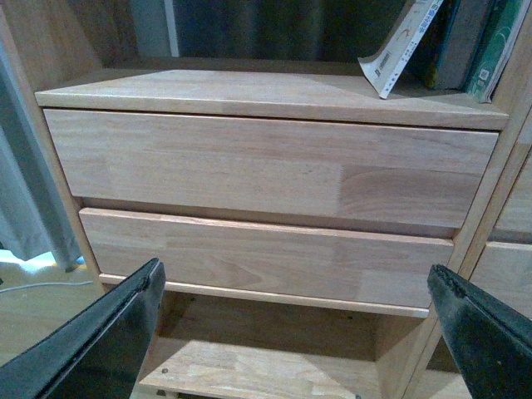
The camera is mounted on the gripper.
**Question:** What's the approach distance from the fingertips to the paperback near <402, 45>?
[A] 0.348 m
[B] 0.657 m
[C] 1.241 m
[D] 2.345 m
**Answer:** [A] 0.348 m

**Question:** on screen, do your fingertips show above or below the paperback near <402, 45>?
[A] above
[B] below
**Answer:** [B] below

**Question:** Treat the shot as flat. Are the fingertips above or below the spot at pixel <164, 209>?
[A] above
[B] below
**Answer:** [B] below

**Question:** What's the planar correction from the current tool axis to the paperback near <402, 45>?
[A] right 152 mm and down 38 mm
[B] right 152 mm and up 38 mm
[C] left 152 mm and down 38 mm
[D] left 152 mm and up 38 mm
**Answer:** [B] right 152 mm and up 38 mm

